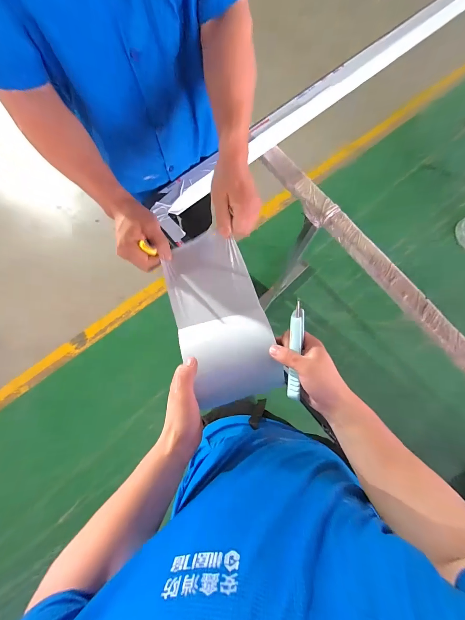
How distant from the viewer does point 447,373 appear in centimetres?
144.8

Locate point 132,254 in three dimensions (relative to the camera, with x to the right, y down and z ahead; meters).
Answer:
(-0.168, -0.093, 0.442)

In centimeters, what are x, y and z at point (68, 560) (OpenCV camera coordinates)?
(-20.1, 30.4, 31.8)

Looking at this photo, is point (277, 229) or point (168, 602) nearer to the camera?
point (168, 602)

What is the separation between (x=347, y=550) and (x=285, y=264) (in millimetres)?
1512

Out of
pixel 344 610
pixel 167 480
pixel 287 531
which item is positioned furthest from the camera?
pixel 167 480

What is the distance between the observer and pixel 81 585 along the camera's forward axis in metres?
0.30

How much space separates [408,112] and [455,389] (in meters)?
1.76

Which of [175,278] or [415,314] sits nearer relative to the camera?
[175,278]

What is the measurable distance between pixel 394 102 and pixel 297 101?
1.90 m

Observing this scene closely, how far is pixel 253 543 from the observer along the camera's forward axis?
226 mm

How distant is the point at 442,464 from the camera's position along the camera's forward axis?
1.57 m

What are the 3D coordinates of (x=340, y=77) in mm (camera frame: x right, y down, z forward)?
(325, -700, 805)

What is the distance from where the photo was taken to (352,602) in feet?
0.60

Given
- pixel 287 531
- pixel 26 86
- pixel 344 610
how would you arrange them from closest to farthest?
pixel 344 610 → pixel 287 531 → pixel 26 86

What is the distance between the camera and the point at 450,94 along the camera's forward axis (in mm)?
1617

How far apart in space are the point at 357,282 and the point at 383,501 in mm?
1552

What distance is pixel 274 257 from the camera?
1667 mm

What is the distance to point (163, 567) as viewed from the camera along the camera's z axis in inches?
8.48

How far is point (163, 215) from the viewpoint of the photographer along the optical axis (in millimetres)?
702

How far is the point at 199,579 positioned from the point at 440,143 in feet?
8.02

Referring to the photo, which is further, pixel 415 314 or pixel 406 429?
pixel 406 429

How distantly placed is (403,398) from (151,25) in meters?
2.05
